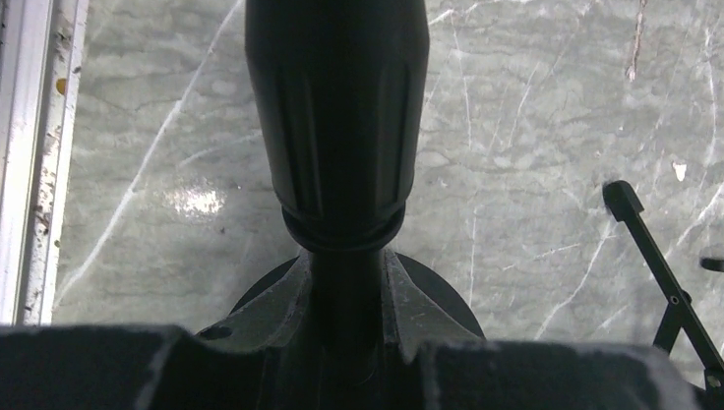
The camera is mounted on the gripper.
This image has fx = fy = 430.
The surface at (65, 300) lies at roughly 7 inches from the camera.
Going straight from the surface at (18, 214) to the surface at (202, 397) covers 7 inches.
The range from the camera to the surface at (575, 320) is 9 inches.
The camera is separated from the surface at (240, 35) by 7 inches.
